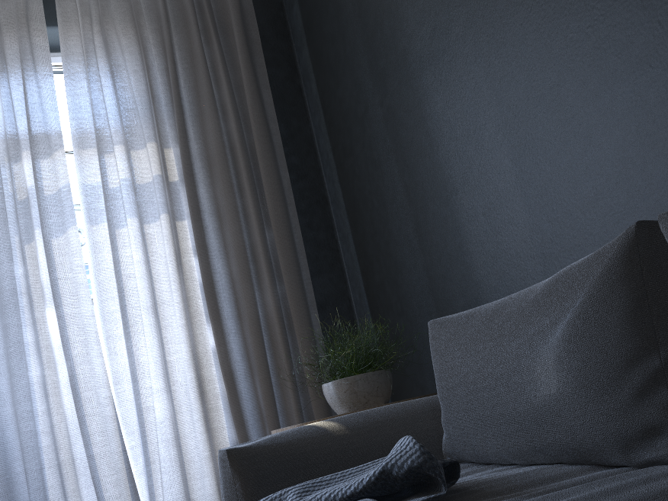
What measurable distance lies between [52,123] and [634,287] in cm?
266

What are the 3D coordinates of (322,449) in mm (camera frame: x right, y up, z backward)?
(-30, -509, -1720)

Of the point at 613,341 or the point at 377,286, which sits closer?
the point at 613,341

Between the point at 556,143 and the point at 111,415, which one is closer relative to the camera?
the point at 556,143

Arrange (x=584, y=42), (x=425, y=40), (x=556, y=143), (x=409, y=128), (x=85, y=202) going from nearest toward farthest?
(x=584, y=42)
(x=556, y=143)
(x=425, y=40)
(x=409, y=128)
(x=85, y=202)

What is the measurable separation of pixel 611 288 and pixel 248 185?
7.25ft

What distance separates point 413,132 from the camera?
246 centimetres

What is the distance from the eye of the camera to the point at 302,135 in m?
3.53

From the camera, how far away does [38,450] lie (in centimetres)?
257

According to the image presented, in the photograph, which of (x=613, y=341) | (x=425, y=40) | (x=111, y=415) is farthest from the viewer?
(x=111, y=415)

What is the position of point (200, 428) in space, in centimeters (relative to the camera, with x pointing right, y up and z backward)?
(-55, -74, -280)

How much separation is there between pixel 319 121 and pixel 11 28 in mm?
1468

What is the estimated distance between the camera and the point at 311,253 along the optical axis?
3344 mm

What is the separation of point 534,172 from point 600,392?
837 mm

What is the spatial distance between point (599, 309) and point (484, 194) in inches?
38.7

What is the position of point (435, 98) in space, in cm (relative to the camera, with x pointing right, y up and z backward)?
(34, 51, -227)

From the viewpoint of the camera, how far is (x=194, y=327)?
2.87m

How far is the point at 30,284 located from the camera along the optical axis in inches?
107

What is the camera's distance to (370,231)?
2991 mm

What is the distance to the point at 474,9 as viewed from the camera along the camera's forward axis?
1980mm

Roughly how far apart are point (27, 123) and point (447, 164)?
1.89 meters

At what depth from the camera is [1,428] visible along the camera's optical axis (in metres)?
2.58

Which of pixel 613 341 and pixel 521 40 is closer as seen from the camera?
pixel 613 341
